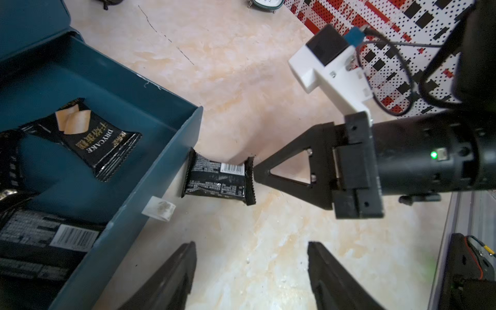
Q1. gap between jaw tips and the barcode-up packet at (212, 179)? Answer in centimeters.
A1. 11

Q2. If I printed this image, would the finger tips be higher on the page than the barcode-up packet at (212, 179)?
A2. no

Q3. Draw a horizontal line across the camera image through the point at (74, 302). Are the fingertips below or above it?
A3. above

